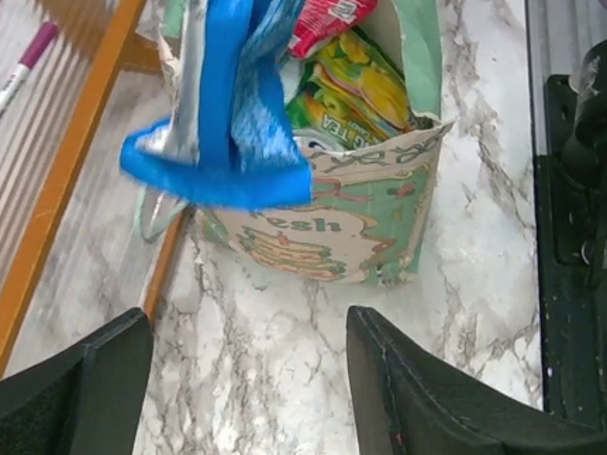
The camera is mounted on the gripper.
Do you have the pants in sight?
no
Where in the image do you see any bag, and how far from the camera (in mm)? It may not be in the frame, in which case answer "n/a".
column 368, row 223, 351 millimeters
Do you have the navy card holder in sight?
no
